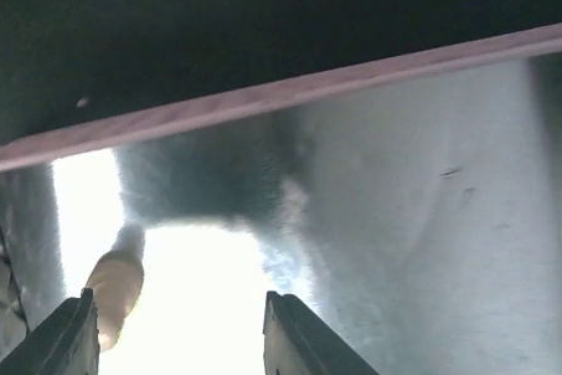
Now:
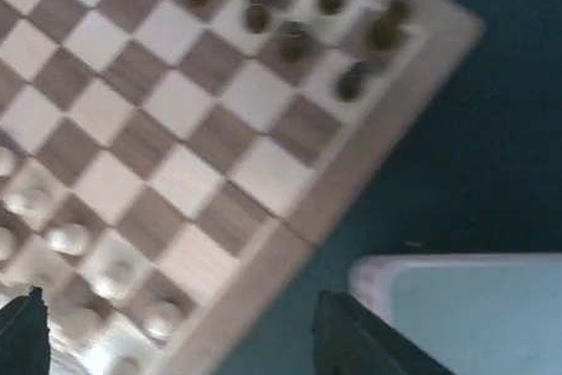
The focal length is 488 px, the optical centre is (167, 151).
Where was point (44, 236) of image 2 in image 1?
out of view
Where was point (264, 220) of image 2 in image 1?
out of view
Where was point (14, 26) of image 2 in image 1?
out of view
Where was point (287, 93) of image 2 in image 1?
out of view
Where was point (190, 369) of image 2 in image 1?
out of view
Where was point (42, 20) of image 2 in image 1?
out of view
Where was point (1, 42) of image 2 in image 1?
out of view
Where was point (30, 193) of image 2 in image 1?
out of view
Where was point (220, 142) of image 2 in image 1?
out of view
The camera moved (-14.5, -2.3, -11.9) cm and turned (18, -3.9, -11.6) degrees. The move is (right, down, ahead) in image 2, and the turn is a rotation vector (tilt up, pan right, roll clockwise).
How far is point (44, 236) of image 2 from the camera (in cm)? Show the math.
Match in image 1: out of view, so can't triangulate
Estimated depth ~ 26.3 cm
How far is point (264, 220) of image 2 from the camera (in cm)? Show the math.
Match in image 1: out of view, so can't triangulate
Estimated depth ~ 24.3 cm
